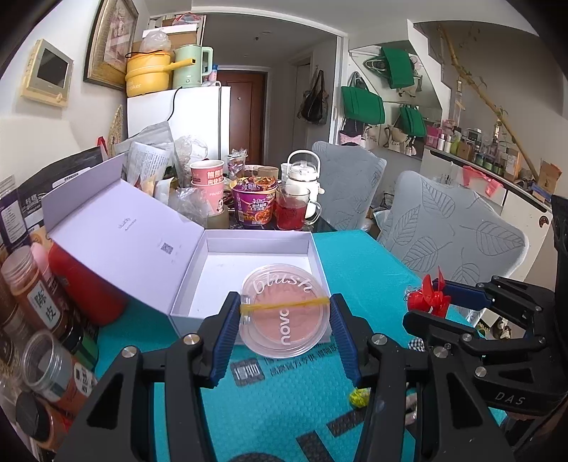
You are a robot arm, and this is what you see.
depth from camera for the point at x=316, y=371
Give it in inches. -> 9.8
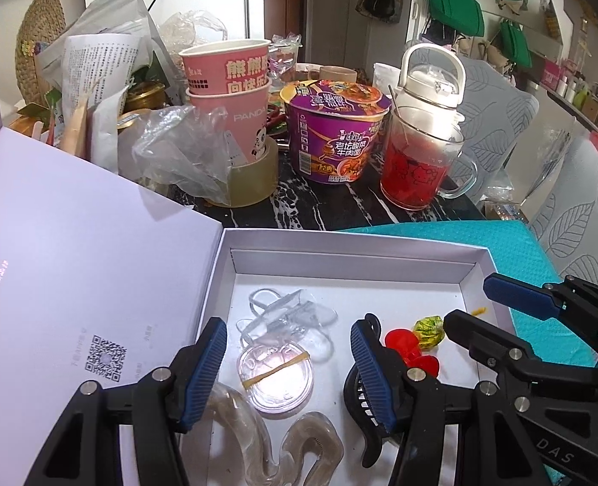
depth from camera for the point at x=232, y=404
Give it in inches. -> 4.8
